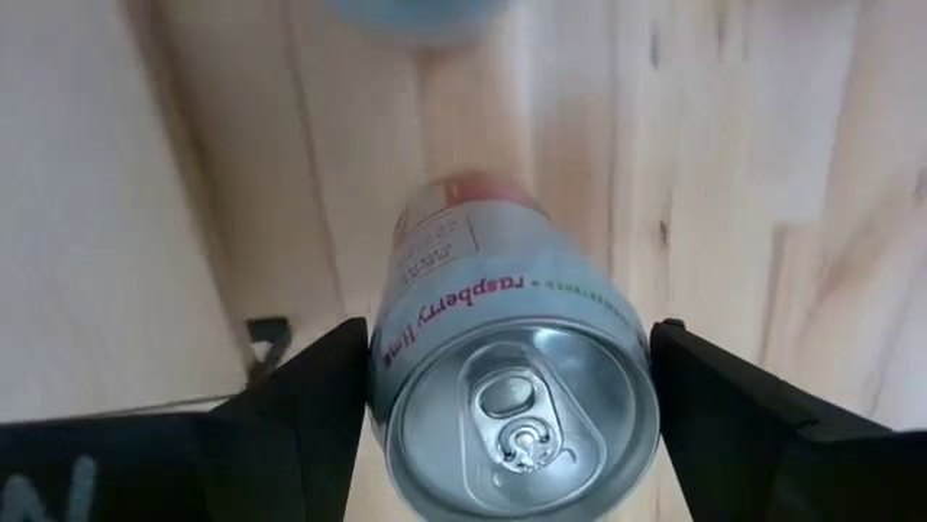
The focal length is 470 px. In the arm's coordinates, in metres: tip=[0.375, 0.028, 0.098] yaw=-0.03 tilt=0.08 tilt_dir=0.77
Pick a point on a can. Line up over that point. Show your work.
Can: pixel (513, 396)
Where the gripper would land: (515, 342)
Error right in the picture ≈ -0.004 m
Error up in the picture ≈ -0.003 m
Picture right, in the arm's axes = (cos(yaw), sin(yaw)) = (cos(-0.03), sin(-0.03)) = (1.000, -0.030)
Picture up, in the arm's axes = (-sin(yaw), cos(yaw)) = (0.030, 1.000)
Move = error right × picture right + error up × picture up = -0.004 × (1.000, -0.030) + (-0.003) × (0.030, 1.000) = (-0.004, -0.003) m
Goal = tip + move = (0.375, 0.028) + (-0.004, -0.003) = (0.371, 0.025) m
Distance to move = √((-0.004)² + (-0.003)²) = 0.005 m
Lined up to begin with (within 0.02 m)? 0.005 < 0.02, so yes
